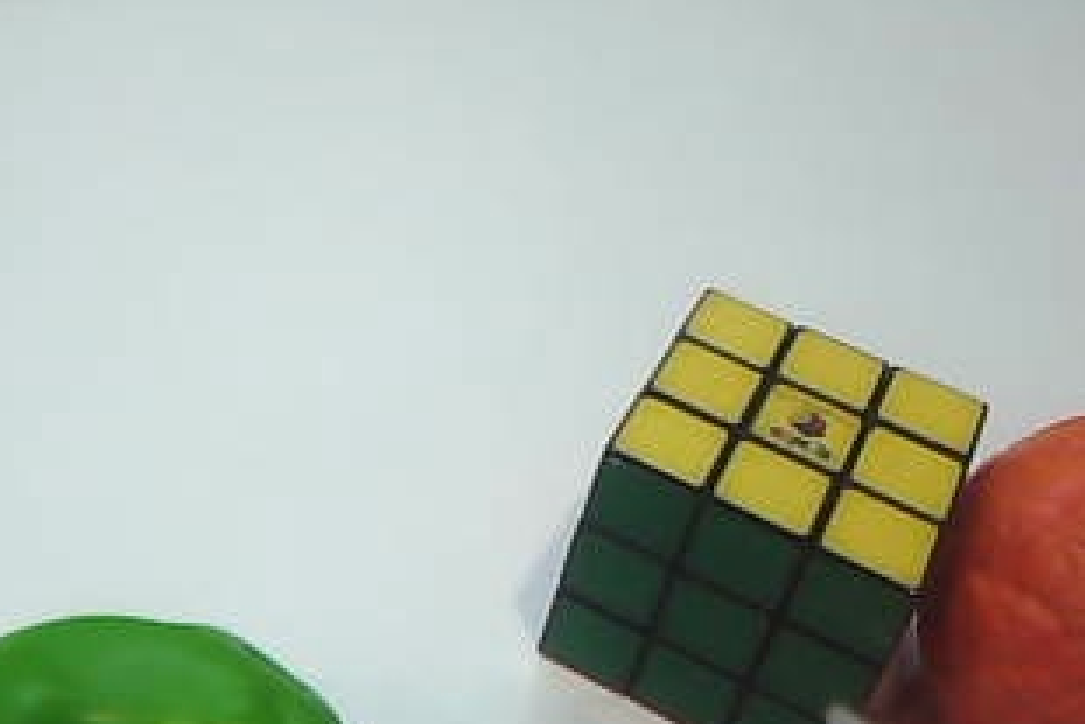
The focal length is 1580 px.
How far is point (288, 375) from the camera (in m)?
0.364
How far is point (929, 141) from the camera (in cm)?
48.1
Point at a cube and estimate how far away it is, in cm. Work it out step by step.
Pixel: (778, 484)
Edges: (669, 715), (853, 346)
Size in pixels = √((853 − 669)² + (715 − 346)²) = 412 px
Physical size ≈ 7.8 cm
Depth = focal length × physical size ÷ size in pixels = 1580 × 7.8 ÷ 412 = 29.9 cm
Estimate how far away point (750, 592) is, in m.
0.277
